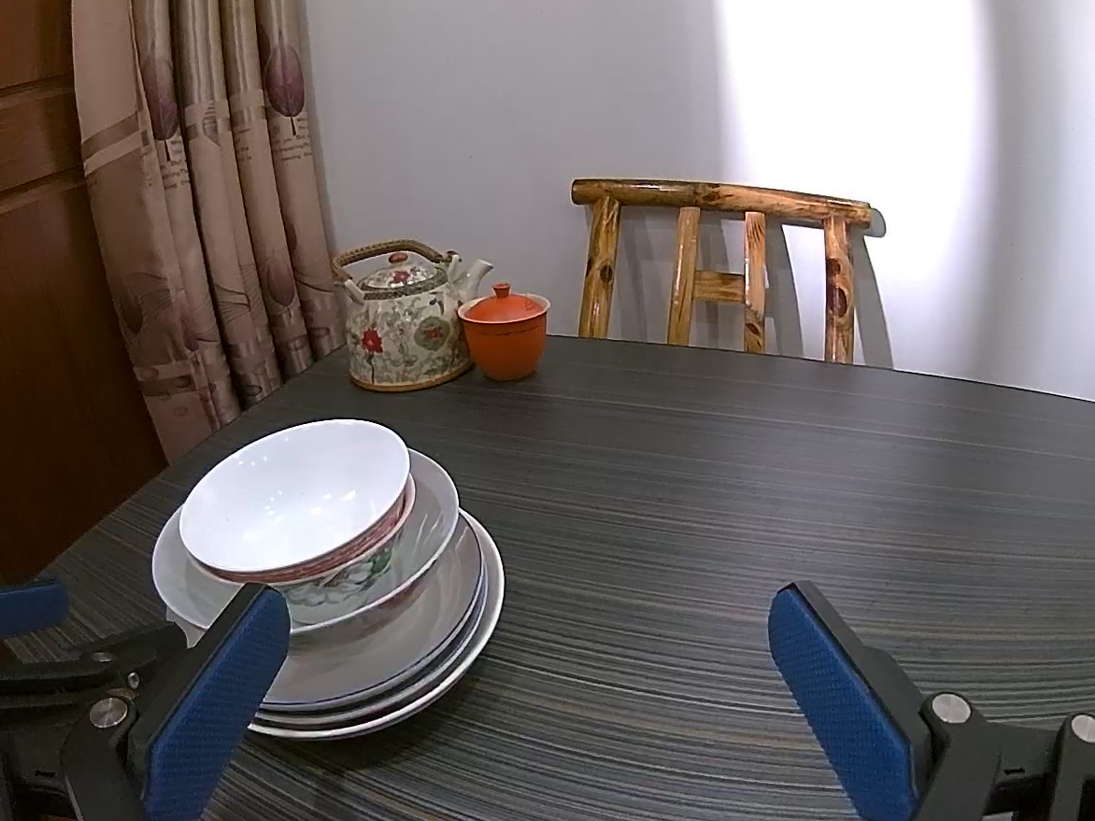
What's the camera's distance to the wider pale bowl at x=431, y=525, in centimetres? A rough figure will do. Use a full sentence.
Looking through the camera, the wider pale bowl at x=431, y=525 is about 24 centimetres away.
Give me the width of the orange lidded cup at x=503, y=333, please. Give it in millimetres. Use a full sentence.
Measured across, the orange lidded cup at x=503, y=333 comes to 77 millimetres.
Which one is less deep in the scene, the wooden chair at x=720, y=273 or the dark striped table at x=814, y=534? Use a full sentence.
Measured from the camera, the closer of the wooden chair at x=720, y=273 and the dark striped table at x=814, y=534 is the dark striped table.
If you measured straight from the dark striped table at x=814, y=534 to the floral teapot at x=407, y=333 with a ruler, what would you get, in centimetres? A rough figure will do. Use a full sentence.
The 3D distance between the dark striped table at x=814, y=534 and the floral teapot at x=407, y=333 comes to 39 centimetres.
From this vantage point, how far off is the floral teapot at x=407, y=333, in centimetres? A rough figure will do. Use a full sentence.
The floral teapot at x=407, y=333 lies at roughly 53 centimetres from the camera.
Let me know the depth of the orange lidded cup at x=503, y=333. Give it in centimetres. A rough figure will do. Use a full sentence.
Looking through the camera, the orange lidded cup at x=503, y=333 is about 52 centimetres away.
